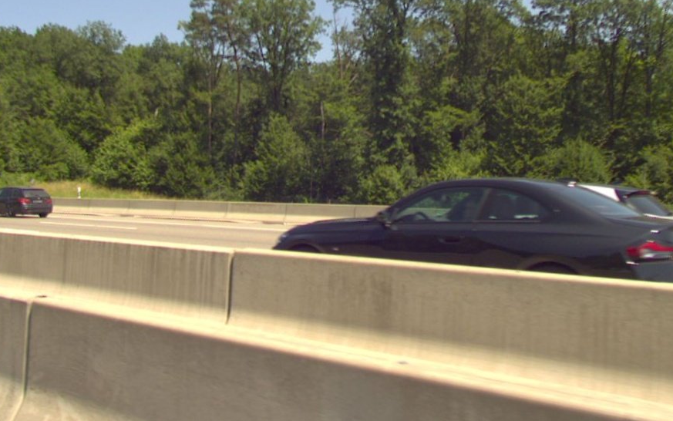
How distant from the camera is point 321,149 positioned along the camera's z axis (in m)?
65.3

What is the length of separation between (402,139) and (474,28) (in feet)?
33.2

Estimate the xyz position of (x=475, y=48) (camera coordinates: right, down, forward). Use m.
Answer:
(10.88, -12.52, 60.97)

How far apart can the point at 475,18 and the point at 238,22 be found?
2102 centimetres

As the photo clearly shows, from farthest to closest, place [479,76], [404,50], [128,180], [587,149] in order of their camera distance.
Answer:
[128,180] > [479,76] > [404,50] > [587,149]

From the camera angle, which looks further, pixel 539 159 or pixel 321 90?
pixel 321 90

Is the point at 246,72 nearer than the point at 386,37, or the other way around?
the point at 386,37

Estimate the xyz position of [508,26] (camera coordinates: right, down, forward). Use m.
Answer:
(14.44, -15.16, 65.33)

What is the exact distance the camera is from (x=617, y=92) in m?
68.3

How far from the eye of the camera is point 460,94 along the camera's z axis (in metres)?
61.3

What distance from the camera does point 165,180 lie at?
69166mm

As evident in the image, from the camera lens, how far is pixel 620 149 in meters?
65.9

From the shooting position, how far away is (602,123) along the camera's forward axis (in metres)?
62.7

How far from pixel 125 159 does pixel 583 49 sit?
1642 inches

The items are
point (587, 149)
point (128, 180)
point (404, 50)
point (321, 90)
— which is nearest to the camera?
point (587, 149)

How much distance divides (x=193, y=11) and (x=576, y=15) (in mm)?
34513

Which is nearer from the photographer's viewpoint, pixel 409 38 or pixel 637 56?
pixel 409 38

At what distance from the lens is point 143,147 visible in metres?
72.5

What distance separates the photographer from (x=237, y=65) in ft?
242

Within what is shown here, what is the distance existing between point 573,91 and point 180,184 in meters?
34.1

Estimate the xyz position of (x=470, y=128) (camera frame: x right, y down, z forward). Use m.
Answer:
(10.48, -6.33, 61.06)

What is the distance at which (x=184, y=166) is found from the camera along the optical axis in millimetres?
68868

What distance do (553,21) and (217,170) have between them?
1263 inches
